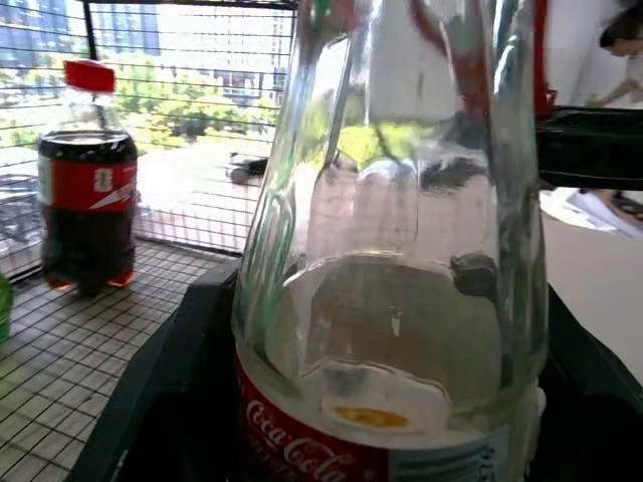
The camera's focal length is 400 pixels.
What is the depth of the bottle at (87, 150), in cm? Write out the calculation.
Physical size ≈ 15.6 cm
Edge pixels: (87, 60), (87, 294)
Size in the image = 294 - 60 = 234 px
Distance from the camera = focal length × physical size / size in the image = 400 × 15.6 / 234 = 26.7 cm
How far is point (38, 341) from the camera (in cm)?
23.5
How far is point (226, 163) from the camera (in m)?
0.609
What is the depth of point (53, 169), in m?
0.242
